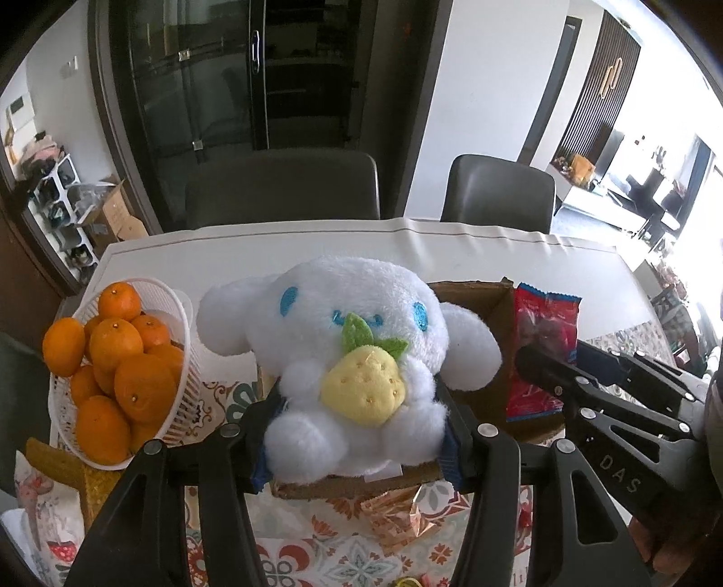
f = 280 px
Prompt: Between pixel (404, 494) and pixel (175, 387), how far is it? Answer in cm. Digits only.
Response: 25.1

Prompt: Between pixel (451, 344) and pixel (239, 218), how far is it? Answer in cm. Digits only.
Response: 46.5

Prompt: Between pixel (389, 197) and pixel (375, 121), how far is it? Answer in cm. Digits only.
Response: 46.2

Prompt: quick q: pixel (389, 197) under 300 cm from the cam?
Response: Yes.

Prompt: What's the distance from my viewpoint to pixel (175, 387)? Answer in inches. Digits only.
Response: 8.7

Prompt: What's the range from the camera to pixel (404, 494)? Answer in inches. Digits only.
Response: 9.1

